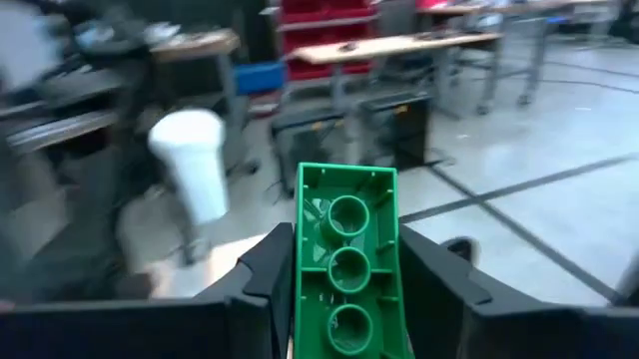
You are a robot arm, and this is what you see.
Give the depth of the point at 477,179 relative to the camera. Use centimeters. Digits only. 219.9
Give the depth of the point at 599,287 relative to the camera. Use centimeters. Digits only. 136.1
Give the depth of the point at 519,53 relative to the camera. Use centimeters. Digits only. 409.1
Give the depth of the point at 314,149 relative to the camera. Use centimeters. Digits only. 221.6
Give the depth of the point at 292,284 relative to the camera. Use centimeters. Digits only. 7.0
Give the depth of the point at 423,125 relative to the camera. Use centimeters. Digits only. 236.7
